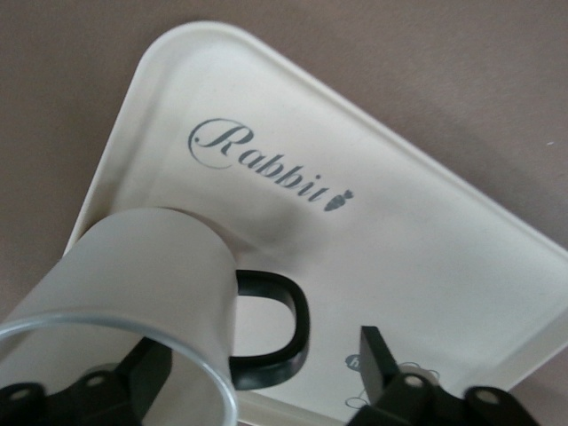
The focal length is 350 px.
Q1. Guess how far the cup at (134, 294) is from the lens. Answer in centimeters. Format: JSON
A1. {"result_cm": 11.1}

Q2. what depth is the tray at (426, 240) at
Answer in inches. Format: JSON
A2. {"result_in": 7.7}

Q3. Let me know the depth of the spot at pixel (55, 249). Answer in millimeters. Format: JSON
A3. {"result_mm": 189}

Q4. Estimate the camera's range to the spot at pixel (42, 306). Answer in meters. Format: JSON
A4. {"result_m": 0.108}

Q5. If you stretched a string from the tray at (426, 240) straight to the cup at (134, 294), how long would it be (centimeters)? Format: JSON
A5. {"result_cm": 15.6}

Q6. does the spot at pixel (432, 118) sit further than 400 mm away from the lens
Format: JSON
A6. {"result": false}

